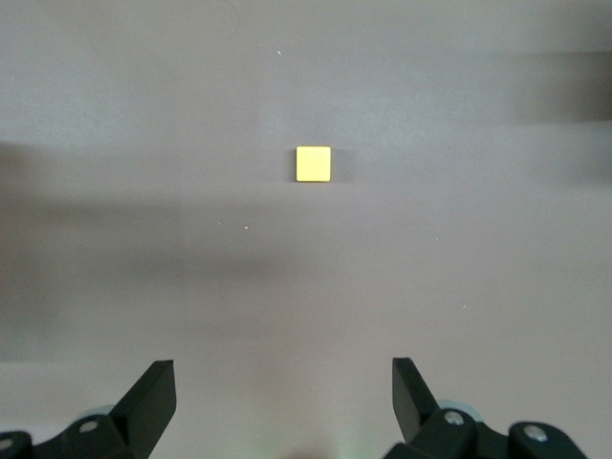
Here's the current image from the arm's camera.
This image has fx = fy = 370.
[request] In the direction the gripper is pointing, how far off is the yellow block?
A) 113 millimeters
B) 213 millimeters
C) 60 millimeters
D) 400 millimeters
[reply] D) 400 millimeters
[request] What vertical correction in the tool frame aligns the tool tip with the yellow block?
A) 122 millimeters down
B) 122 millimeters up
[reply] B) 122 millimeters up
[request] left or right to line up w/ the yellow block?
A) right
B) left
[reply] A) right
